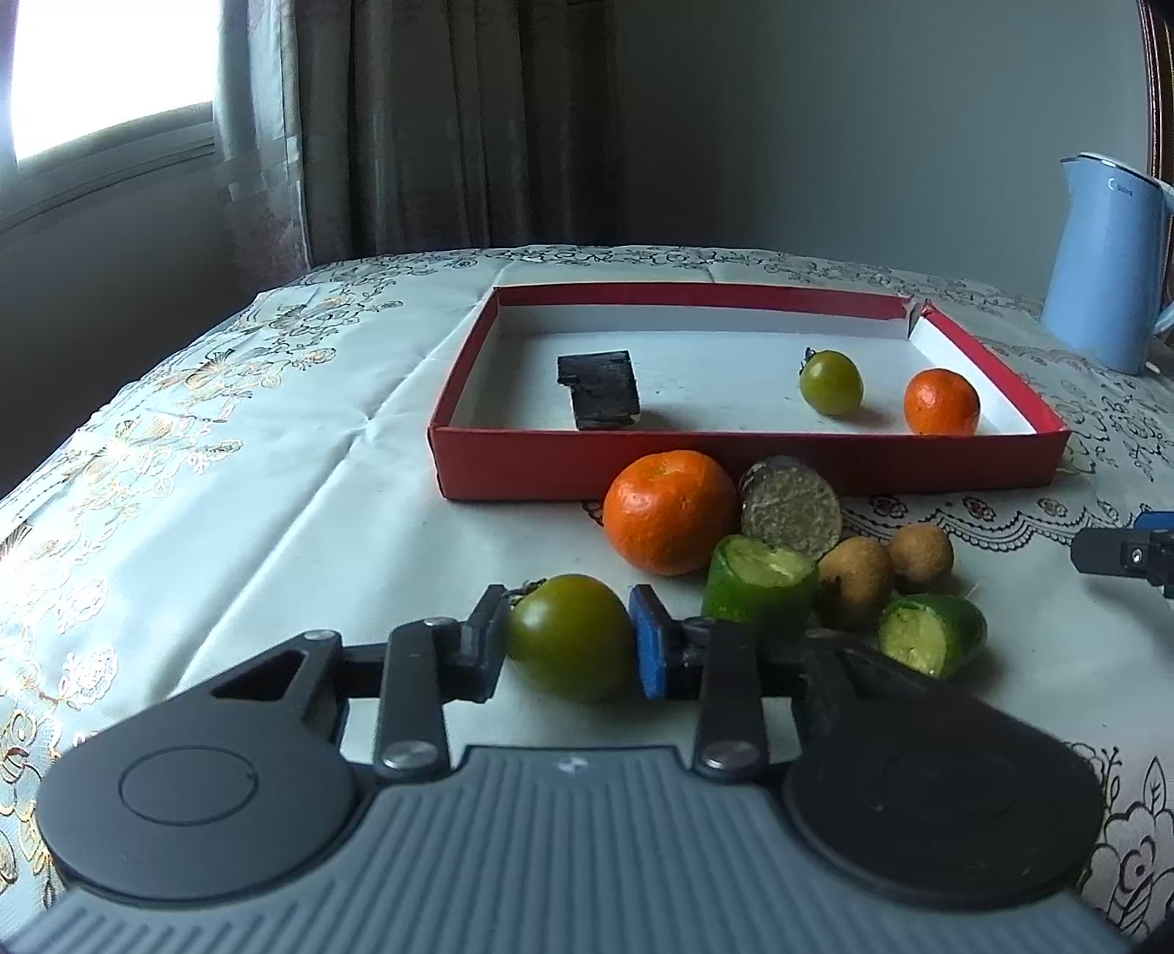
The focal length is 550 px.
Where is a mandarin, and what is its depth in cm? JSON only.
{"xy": [670, 505], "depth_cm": 16.8}
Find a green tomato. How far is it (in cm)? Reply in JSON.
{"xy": [829, 379], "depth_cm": 25.6}
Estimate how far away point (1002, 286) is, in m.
0.866
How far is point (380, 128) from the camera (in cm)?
62.3
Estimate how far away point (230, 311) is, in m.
0.708
